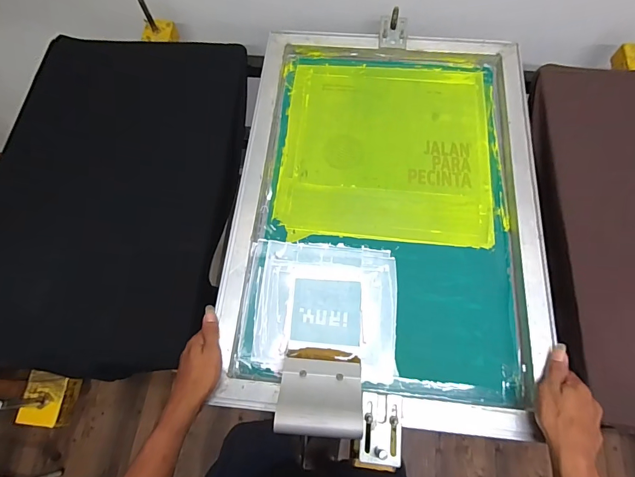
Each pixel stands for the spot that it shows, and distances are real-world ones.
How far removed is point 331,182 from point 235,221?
17.2cm

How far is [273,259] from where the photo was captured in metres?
0.57

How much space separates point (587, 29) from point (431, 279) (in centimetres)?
77.2

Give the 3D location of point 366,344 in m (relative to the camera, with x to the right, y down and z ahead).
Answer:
(0.070, 0.150, 0.520)

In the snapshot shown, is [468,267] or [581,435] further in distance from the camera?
[468,267]

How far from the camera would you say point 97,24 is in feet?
3.09

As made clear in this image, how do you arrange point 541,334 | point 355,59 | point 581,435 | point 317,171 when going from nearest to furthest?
point 581,435 < point 541,334 < point 317,171 < point 355,59

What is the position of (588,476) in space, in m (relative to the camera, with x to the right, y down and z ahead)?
(0.280, 0.245, 0.382)

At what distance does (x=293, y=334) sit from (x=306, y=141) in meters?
0.33

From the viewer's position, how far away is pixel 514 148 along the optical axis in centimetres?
60.4

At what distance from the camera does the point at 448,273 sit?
56.0 cm

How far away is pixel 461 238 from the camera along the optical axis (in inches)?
22.69

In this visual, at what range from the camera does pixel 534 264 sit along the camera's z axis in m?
0.53

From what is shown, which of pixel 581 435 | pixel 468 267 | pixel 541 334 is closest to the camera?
pixel 581 435

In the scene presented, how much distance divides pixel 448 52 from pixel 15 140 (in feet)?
2.76

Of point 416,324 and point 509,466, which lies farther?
point 509,466

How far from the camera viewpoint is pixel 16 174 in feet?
2.36

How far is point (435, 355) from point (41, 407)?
565 mm

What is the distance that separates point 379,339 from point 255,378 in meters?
0.18

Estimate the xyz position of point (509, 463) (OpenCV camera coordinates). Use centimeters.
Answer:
(62.8, 73.3, 120.4)

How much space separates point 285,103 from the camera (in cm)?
68.4

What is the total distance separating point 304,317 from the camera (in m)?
0.54

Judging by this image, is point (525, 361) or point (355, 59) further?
point (355, 59)
